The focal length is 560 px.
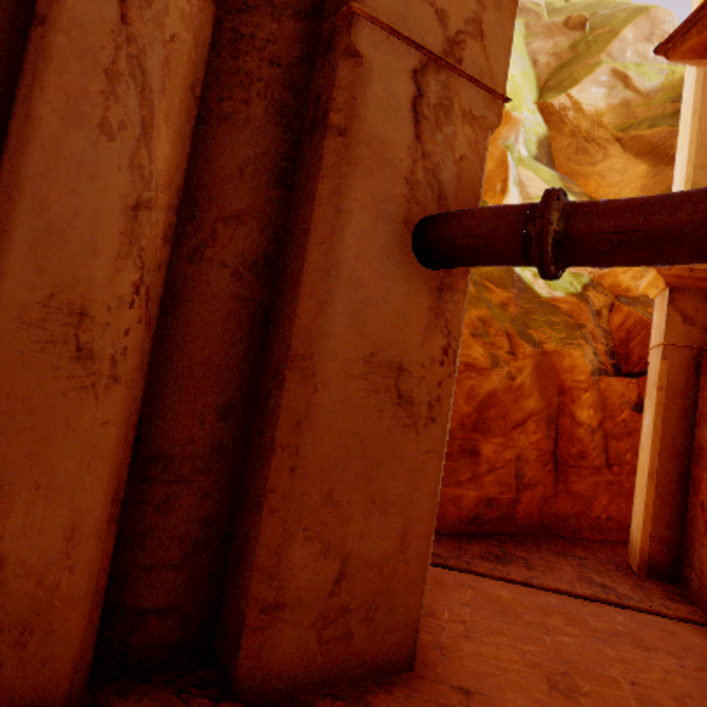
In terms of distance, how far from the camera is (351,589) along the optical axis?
4.97m

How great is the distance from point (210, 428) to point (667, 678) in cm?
553

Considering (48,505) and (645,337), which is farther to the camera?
(645,337)

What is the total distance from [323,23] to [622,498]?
11.6 metres

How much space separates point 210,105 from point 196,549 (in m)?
3.78

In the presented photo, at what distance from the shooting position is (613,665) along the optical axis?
616 cm

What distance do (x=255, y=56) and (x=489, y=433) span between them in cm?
840

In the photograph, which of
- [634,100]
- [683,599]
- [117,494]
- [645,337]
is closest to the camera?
[117,494]

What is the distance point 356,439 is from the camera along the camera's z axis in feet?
16.2

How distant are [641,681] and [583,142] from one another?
16.9 meters

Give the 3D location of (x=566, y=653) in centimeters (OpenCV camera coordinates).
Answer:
(237, 331, 629)

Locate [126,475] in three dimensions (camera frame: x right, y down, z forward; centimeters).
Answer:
(-168, 90, 423)

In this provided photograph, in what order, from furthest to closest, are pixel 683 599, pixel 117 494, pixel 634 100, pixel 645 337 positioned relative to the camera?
pixel 634 100 → pixel 645 337 → pixel 683 599 → pixel 117 494

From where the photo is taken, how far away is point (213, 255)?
4795 millimetres

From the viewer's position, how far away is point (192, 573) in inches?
191

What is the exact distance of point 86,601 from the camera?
4.06 meters

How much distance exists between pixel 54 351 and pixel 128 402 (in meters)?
0.60

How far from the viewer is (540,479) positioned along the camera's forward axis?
39.6 ft

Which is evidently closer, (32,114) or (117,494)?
(32,114)

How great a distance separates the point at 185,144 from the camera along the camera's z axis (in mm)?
4294

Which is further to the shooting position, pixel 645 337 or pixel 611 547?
pixel 645 337

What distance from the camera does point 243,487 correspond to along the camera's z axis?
5.00 meters

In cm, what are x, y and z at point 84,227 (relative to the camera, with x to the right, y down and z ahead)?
(-188, -89, 393)
